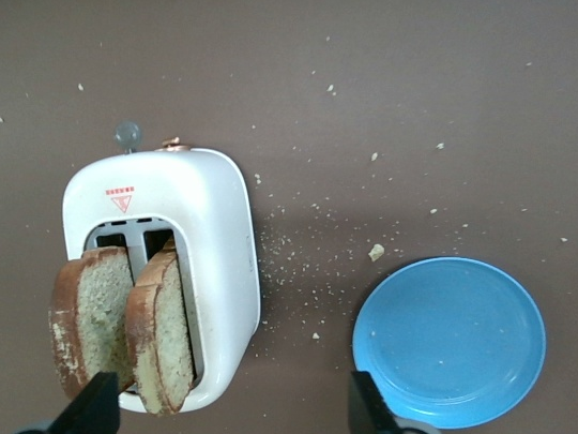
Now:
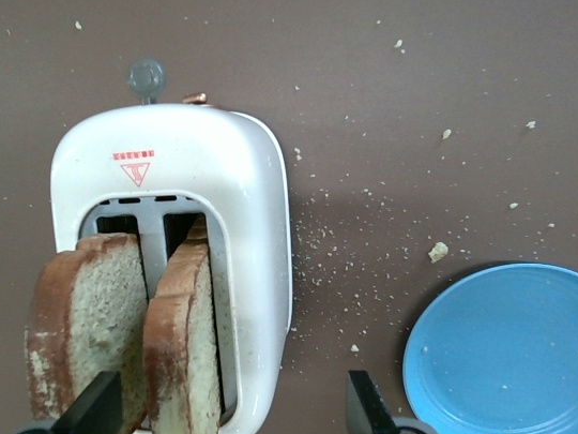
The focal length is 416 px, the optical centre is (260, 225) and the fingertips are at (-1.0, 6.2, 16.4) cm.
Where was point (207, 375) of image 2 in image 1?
[178, 346]
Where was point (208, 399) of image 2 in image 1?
[179, 363]
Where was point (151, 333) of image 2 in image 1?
[130, 309]
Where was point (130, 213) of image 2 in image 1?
[119, 232]
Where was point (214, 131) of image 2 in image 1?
[177, 171]
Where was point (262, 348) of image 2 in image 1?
[220, 326]
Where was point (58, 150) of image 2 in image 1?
[67, 189]
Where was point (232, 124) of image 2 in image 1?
[191, 165]
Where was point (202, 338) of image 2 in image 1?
[173, 318]
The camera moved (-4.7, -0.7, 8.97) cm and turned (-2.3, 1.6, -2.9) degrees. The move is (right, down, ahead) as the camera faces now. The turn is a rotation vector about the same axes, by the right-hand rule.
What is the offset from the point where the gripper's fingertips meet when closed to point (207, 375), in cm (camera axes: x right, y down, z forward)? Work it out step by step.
Match in image 1: (178, 346)
Lens distortion: small
Without the rotation = (178, 346) rotated by (2.3, -1.6, 2.9) degrees = (161, 324)
Disparity in y = 324 - 375 = -51 px
Pixels from centre = 324 - 225 = 99 px
Depth = (focal length · move down - pixels from centre · move ahead) / disparity = (416 · (-0.7) - 99 · 8.97) / (-51) = (-291.2 - 888.03) / (-51) = -1179.23 / (-51) = 23.1 cm
Right of the camera = (x - centre x) · depth / focal length = (207 - 260) · 23.1 / 416 = -2.9 cm
Down from the camera = (y - centre y) · depth / focal length = (375 - 225) · 23.1 / 416 = 8.3 cm
Offset = (right, down, depth) - fingertips = (-2.9, 8.3, 23.1) - (-1.0, 6.2, 16.4) = (-1.9, 2.1, 6.7) cm
Would closing now pinch that exact spot? no
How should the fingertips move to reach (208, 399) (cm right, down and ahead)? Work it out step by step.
Match in image 1: (179, 363)
Lens distortion: small
Without the rotation = (179, 363) rotated by (2.3, -1.6, 2.9) degrees = (162, 341)
Disparity in y = 341 - 399 = -58 px
Pixels from centre = 341 - 225 = 116 px
Depth = (focal length · move down - pixels from centre · move ahead) / disparity = (416 · (-0.7) - 116 · 8.97) / (-58) = (-291.2 - 1040.52) / (-58) = -1331.72 / (-58) = 23.0 cm
Right of the camera = (x - centre x) · depth / focal length = (208 - 260) · 23.0 / 416 = -2.9 cm
Down from the camera = (y - centre y) · depth / focal length = (399 - 225) · 23.0 / 416 = 9.6 cm
Offset = (right, down, depth) - fingertips = (-2.9, 9.6, 23.0) - (-1.0, 6.2, 16.4) = (-1.9, 3.4, 6.6) cm
Would closing now pinch that exact spot? no
